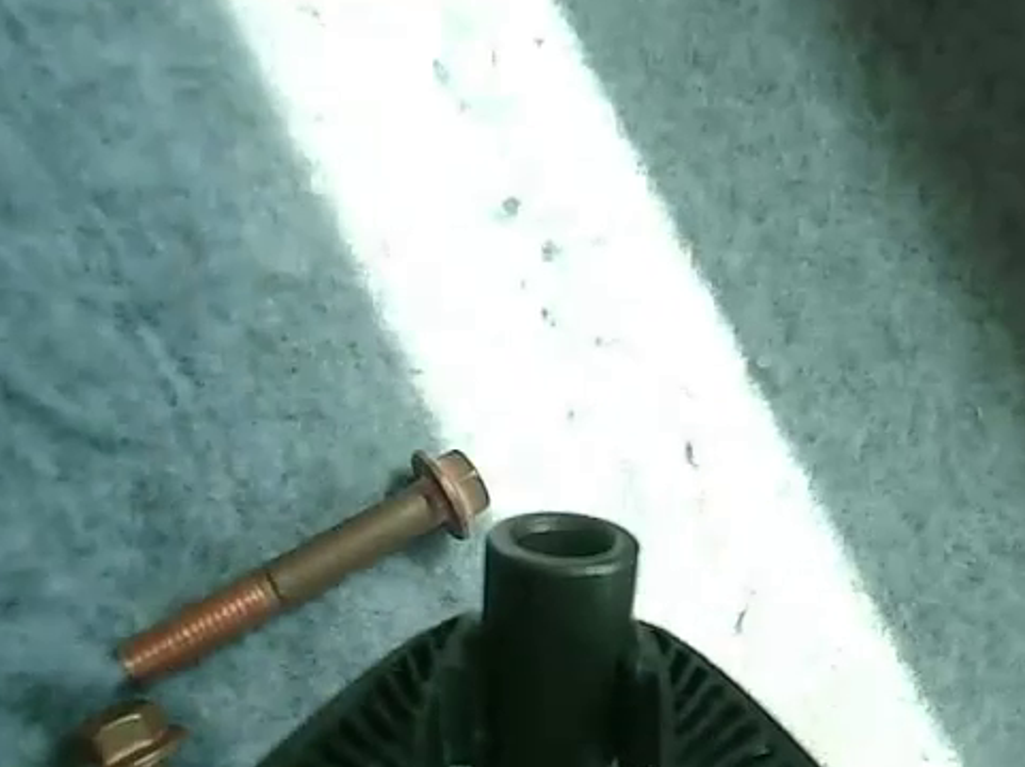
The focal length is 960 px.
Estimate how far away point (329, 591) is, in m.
0.195
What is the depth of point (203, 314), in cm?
19.1
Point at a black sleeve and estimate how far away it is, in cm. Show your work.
Pixel: (550, 646)
Edge pixels: (479, 667), (626, 675)
Apparent span = sqrt((626 - 479)^2 + (675 - 667)^2) = 147 px
Real span: about 1.8 cm
Distance from the camera = focal length * real span / apparent span = 960 * 1.8 / 147 = 11.8 cm
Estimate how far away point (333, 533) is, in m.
0.189
